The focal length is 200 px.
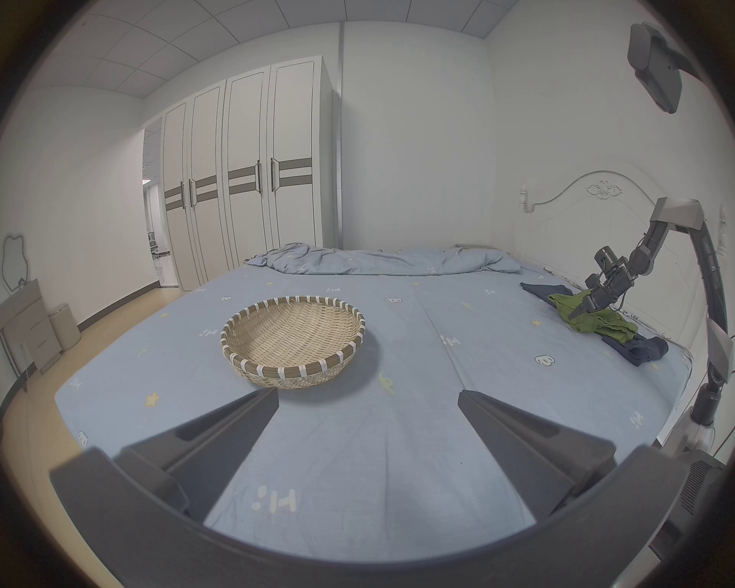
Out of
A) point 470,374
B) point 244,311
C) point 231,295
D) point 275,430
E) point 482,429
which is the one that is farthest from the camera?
point 231,295

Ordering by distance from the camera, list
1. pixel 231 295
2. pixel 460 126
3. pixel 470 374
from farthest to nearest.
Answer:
pixel 460 126 → pixel 231 295 → pixel 470 374

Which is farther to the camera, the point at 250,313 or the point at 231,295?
the point at 231,295

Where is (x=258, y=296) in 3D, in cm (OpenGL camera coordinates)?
(-40.0, -1.0, -66.8)

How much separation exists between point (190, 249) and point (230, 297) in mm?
1372

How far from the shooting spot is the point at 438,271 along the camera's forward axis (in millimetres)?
908

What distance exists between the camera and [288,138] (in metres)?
1.097

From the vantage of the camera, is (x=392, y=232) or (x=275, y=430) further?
(x=392, y=232)

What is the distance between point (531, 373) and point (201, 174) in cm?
217.0

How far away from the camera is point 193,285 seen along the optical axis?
153.5 centimetres

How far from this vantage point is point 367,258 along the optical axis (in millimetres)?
982

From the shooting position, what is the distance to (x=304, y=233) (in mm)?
1375

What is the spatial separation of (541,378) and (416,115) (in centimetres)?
213.5

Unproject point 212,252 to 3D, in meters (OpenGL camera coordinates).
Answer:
(-1.328, 0.347, -1.414)

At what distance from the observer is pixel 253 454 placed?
0.189m

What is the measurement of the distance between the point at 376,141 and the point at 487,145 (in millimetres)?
1101

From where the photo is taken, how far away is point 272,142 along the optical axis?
110.0 centimetres

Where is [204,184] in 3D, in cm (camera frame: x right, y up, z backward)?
(-130.6, 87.1, -118.4)

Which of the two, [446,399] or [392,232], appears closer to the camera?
[446,399]

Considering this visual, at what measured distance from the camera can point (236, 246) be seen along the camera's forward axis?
1.398 m

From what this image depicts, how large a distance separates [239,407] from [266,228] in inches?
61.39

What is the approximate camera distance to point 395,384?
1.057 feet

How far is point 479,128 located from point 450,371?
2.253m
